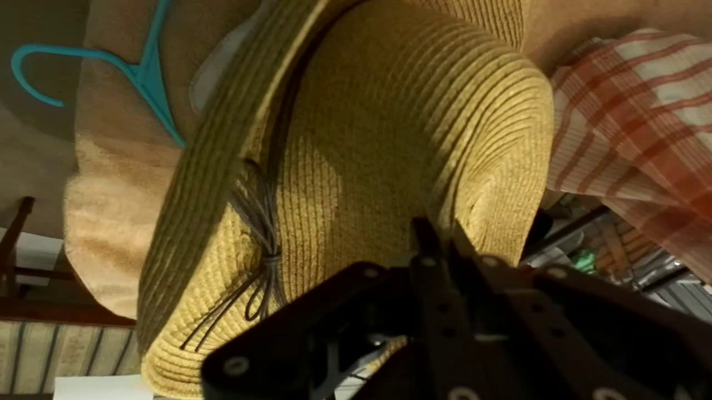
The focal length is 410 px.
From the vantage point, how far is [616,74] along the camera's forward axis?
1.282ft

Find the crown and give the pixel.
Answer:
(356, 166)

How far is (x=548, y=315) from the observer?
9.5 centimetres

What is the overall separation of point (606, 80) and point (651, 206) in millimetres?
127

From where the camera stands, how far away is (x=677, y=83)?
1.245 ft

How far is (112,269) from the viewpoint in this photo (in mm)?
497

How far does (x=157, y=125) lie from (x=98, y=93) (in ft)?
0.17

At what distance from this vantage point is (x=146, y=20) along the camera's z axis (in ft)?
1.09

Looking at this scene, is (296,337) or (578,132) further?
(578,132)

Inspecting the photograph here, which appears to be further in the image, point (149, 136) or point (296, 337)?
point (149, 136)

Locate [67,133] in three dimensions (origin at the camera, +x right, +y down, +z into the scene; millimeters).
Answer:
(-797, -187, 1117)

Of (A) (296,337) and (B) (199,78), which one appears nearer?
(A) (296,337)

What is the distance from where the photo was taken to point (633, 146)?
374mm

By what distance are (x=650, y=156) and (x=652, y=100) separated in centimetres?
5.4

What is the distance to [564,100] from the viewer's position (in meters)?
0.43

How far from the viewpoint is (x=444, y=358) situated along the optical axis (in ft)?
0.26

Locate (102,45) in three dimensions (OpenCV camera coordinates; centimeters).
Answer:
(-21.4, -13.0, 34.0)

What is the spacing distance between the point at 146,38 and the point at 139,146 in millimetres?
109
